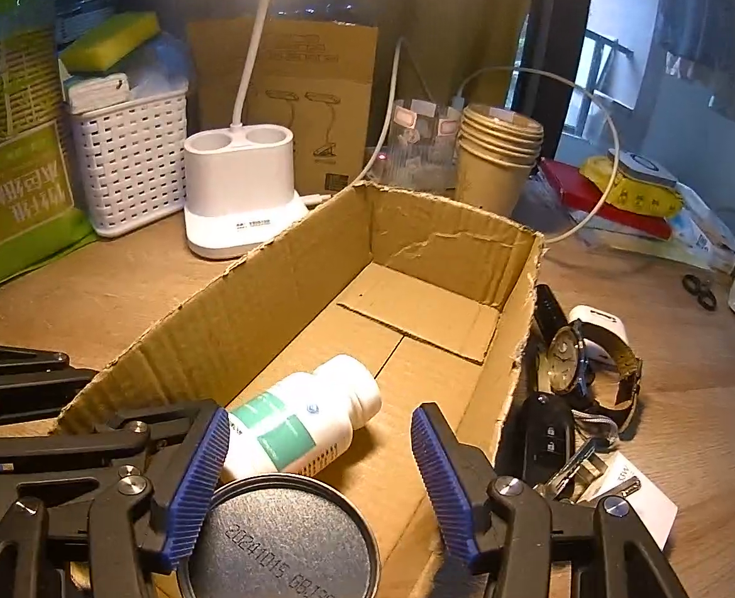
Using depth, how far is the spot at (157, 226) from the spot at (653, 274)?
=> 0.519m
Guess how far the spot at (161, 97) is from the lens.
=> 0.244m
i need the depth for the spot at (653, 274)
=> 0.357m
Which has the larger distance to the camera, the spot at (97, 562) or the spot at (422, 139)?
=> the spot at (422, 139)
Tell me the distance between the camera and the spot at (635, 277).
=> 0.347m
